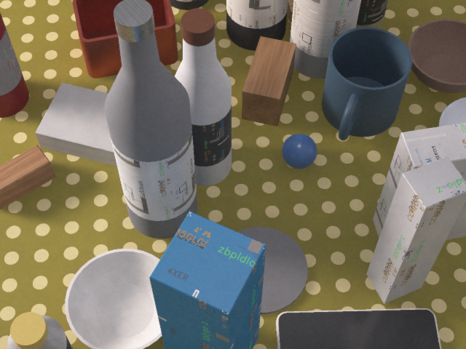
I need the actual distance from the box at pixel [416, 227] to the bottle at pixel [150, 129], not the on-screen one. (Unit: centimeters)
Roughly 24.1 cm
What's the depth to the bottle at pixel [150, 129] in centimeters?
Roughly 65.2 cm
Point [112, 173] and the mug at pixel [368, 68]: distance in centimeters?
Roughly 33.0 cm
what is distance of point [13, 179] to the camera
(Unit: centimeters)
Roughly 81.5 cm
